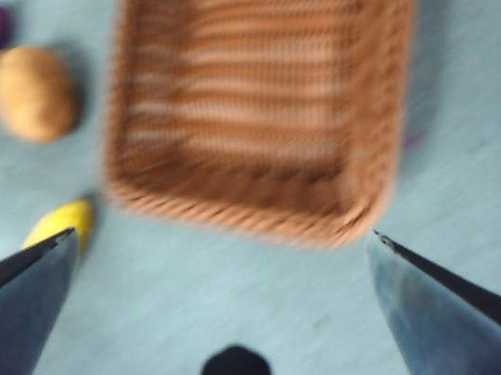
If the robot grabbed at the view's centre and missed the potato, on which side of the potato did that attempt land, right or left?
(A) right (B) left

A

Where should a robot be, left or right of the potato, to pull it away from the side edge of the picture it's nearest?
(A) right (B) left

A

